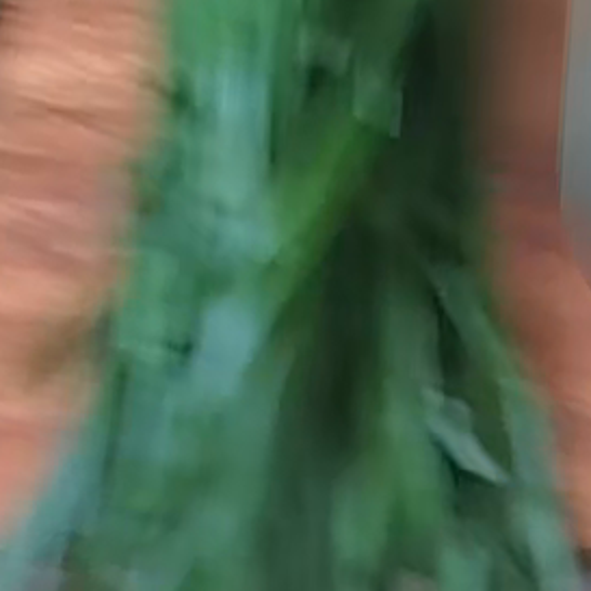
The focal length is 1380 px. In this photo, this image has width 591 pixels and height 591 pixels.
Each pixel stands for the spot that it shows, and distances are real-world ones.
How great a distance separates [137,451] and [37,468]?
31 mm

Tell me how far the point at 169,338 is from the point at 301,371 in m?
0.04

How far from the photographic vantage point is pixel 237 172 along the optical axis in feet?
1.28

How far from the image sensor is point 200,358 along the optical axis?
373 millimetres

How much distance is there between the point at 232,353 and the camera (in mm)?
368

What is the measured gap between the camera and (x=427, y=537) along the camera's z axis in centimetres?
35.4

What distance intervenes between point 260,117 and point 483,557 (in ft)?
0.45

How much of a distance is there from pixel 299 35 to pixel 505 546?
157 millimetres

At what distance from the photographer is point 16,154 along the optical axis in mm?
449

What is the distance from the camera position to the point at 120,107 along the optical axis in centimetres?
46.1

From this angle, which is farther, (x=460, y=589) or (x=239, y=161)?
(x=239, y=161)

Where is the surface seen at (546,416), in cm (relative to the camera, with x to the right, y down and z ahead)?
(6.9, 3.3, 37.8)

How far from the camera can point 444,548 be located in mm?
354

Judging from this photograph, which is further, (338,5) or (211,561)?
(338,5)

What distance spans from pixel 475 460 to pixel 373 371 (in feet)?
0.12

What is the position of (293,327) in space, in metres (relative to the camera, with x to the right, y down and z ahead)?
(-0.001, 0.009, 0.366)

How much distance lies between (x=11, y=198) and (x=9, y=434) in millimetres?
86

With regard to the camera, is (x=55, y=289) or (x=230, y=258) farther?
(x=55, y=289)

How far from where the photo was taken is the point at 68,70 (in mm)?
473

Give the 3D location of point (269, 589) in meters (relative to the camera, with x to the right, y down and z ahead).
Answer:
(-0.007, 0.076, 0.350)

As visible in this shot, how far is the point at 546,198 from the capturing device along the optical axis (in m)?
0.40
